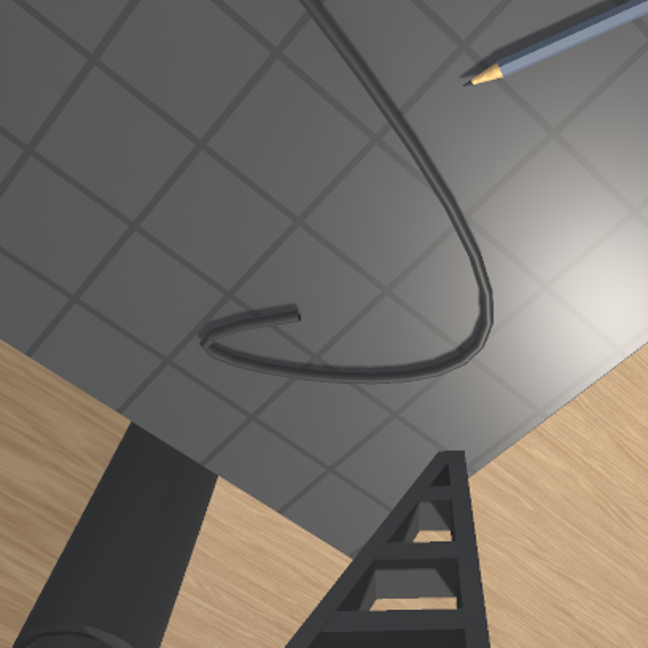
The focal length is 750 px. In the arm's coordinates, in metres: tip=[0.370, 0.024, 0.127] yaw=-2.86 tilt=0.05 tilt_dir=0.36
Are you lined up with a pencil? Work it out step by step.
Pencil: pixel (596, 26)
Where the gripper would land: (495, 115)
Offset right in the image ≈ 0.037 m
Offset up in the image ≈ 0.039 m
Image right, in the arm's axes = (cos(yaw), sin(yaw)) = (cos(-2.86), sin(-2.86)) = (-0.961, -0.278)
Image up, in the arm's axes = (-sin(yaw), cos(yaw)) = (0.278, -0.961)
Move = offset right × image right + offset up × image up = 0.037 × (-0.961, -0.278) + 0.039 × (0.278, -0.961) = (-0.025, -0.048) m
New position = tip + move = (0.370, 0.024) + (-0.025, -0.048) = (0.345, -0.024) m
Length of the move = √((-0.025)² + (-0.048)²) = 0.054 m
Lined up (within 0.02 m)? 0.054 ≥ 0.02, so no
